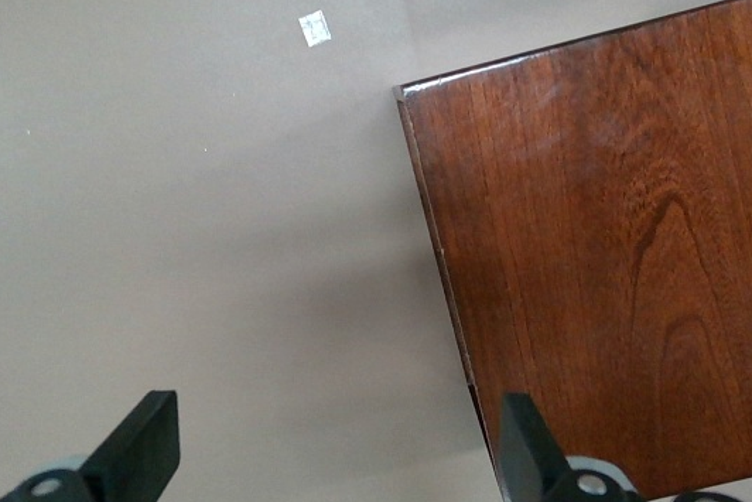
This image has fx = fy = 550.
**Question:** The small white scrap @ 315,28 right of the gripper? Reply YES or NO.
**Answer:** NO.

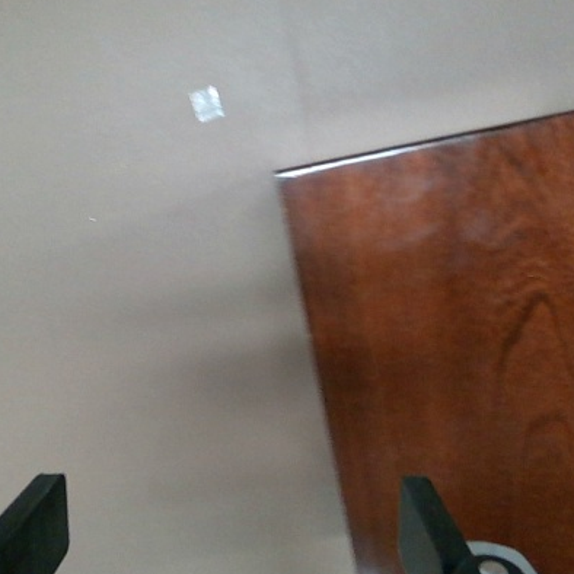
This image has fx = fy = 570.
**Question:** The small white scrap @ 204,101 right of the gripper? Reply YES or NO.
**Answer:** NO.

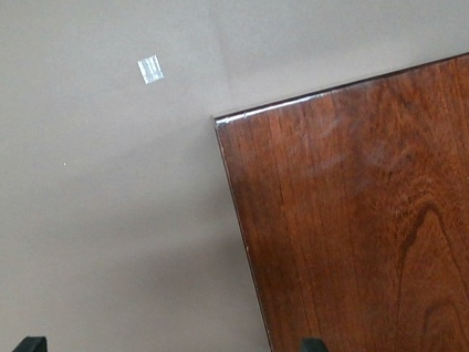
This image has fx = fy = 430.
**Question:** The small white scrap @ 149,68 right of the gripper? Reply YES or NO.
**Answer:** NO.

